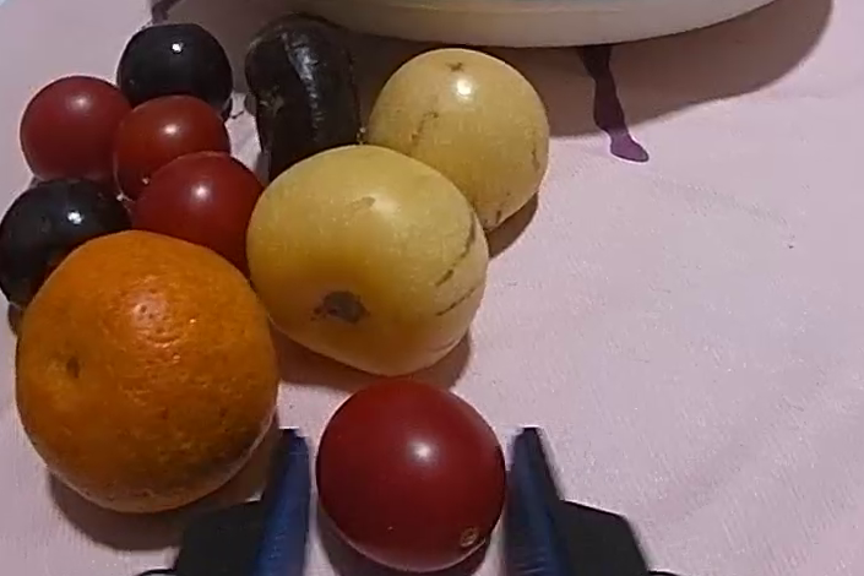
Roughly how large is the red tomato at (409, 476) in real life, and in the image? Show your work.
True size ≈ 2.9 cm
Endpoints: (319, 443), (503, 512)
Size in the image = √((503 − 319)² + (512 − 443)²) = 197 px
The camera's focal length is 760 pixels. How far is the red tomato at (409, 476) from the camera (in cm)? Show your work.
Distance = focal length × true size / size in the image = 760 × 2.9 / 197 = 11.2 cm
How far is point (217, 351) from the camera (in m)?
0.11
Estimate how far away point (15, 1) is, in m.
0.27
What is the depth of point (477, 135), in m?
0.14
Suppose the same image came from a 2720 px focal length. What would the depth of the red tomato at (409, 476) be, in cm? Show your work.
Distance = focal length × true size / size in the image = 2720 × 2.9 / 197 = 40.0 cm
